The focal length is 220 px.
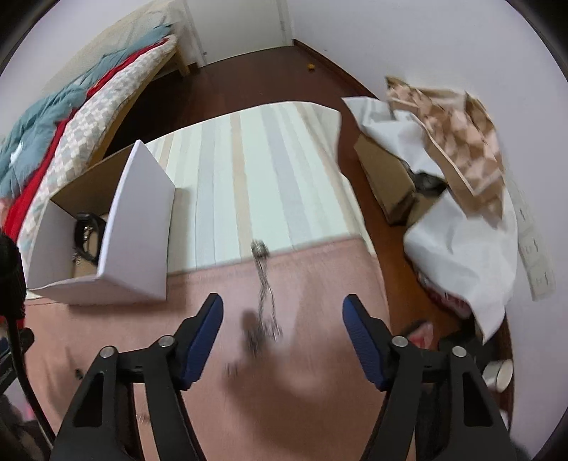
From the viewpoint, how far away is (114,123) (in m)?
0.509

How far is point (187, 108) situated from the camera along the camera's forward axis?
44.42 inches

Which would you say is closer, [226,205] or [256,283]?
[256,283]

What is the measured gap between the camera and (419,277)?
1.697 feet

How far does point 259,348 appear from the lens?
5.36 inches

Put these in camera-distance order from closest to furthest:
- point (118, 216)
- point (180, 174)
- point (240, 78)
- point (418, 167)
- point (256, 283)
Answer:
point (118, 216)
point (256, 283)
point (180, 174)
point (418, 167)
point (240, 78)

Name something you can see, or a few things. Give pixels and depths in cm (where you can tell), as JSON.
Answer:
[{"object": "silver chain", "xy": [264, 294]}, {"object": "pink mat", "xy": [312, 283], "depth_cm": 15.1}]

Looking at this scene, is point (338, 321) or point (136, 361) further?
point (338, 321)

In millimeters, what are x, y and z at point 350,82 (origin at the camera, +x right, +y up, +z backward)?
(400, 938, -997)

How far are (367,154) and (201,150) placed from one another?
1.796 feet

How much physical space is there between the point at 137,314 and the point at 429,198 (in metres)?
0.605

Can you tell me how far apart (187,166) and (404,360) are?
0.250 metres

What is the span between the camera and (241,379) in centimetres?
12.7

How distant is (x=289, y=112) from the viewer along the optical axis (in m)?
0.238

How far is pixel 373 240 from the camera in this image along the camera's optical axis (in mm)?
626

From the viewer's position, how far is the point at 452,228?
42.7 cm

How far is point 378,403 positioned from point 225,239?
17.3 cm

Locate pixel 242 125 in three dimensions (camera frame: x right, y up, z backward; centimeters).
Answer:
(-4.9, 14.2, -23.8)
